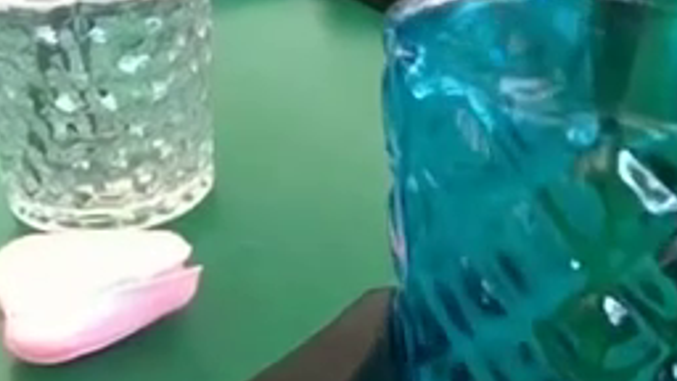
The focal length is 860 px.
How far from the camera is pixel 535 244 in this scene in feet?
0.26

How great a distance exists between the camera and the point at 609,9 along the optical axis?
0.08m

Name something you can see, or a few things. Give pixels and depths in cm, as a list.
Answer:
- blue vase [643, 231]: 7.5 cm

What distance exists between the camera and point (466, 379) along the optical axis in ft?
0.29

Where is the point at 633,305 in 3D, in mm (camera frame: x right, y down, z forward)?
(28, 11, 78)

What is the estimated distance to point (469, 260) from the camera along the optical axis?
0.08 meters

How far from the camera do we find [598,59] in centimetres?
7.6

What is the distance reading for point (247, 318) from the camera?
18.1 centimetres

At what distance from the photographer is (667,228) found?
7.4 centimetres

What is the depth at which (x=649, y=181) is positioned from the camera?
73 millimetres

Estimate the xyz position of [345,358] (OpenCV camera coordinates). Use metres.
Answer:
(0.001, 0.017, 0.087)
